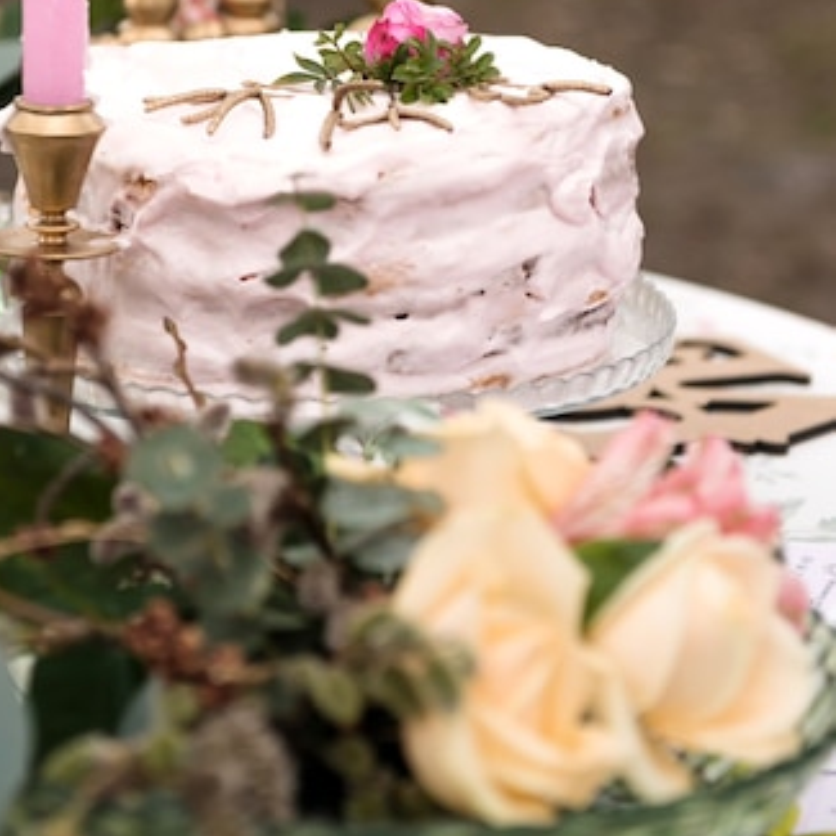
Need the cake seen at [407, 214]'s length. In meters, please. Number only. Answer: 0.22
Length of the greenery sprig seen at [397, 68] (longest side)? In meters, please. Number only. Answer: 0.09
